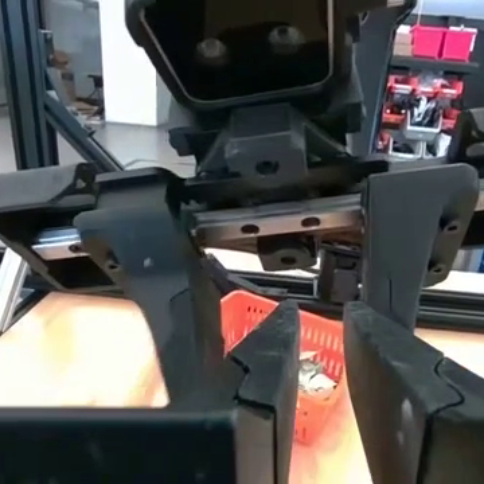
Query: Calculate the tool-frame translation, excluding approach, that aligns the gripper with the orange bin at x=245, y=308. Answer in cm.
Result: left by 4.3 centimetres, then down by 16.5 centimetres
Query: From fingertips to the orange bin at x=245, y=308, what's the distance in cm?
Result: 34.8 centimetres
